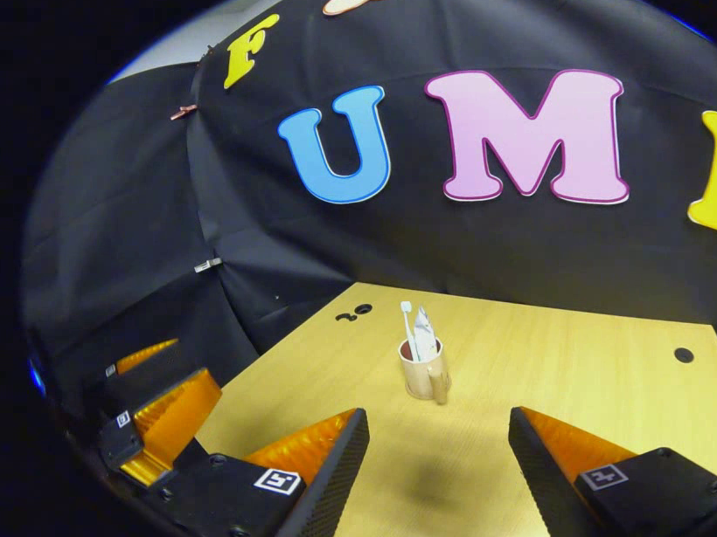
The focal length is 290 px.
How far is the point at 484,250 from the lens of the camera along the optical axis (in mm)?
580

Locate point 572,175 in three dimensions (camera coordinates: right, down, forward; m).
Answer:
(0.361, -0.203, 0.368)

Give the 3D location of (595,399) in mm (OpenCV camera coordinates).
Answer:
(386, 257, 302)

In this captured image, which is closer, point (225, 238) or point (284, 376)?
point (284, 376)

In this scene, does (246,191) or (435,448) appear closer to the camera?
(435,448)

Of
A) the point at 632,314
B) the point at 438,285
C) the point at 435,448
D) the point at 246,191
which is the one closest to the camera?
the point at 435,448

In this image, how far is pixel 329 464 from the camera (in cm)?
8.7

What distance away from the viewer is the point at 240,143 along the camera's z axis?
2.475ft

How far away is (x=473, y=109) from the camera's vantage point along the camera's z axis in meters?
0.404

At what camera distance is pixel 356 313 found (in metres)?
0.831

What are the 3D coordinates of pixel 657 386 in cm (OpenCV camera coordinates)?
(51.6, 24.1, 24.0)

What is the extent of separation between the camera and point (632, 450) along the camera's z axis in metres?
0.173

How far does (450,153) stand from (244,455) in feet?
2.592

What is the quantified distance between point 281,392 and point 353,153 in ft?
2.071

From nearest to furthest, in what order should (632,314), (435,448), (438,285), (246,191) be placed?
(435,448) → (632,314) → (438,285) → (246,191)

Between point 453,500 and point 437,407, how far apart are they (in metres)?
0.205

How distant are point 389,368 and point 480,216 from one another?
0.416 meters

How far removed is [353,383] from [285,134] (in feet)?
2.289

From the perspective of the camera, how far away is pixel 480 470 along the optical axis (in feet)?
0.921

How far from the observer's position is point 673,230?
0.896ft

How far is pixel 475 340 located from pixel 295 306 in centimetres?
75.3

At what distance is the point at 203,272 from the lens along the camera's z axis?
3.088 feet

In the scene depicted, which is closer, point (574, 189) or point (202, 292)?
point (574, 189)
